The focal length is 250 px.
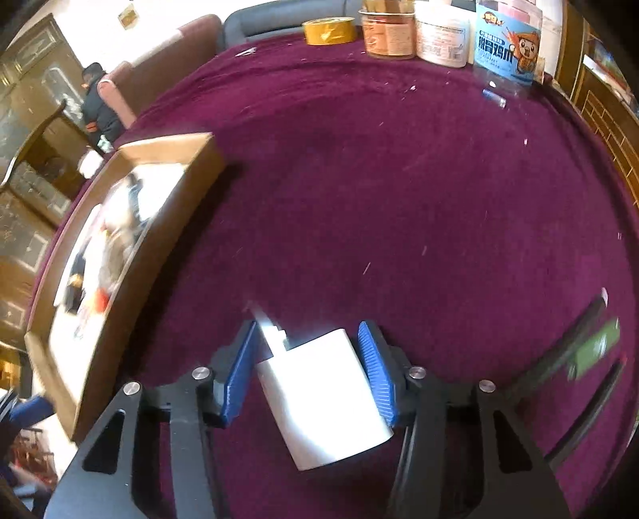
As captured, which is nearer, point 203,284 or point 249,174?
point 203,284

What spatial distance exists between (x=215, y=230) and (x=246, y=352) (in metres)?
0.109

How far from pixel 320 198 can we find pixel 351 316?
3.29 inches

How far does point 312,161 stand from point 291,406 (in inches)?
6.64

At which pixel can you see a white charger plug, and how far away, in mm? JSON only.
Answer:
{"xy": [323, 393], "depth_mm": 100}

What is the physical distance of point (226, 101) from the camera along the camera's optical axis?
0.279 metres

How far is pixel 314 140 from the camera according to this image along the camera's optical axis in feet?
0.641

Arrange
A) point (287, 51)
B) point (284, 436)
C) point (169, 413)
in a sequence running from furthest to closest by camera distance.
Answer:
point (287, 51), point (284, 436), point (169, 413)

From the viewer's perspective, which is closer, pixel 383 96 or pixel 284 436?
pixel 284 436

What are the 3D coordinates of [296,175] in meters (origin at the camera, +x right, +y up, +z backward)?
(-0.008, 0.066, -0.180)

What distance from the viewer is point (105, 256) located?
163mm

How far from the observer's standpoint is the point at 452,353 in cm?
10.7

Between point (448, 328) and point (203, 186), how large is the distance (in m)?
0.205

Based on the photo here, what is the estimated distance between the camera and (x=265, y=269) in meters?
0.151

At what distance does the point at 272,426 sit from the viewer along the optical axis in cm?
11.0

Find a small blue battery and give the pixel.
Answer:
[494,98]

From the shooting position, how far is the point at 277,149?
0.200 metres

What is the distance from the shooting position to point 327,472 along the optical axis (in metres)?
0.093

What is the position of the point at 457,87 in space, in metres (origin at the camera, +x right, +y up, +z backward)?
(0.186, 0.216, -0.203)
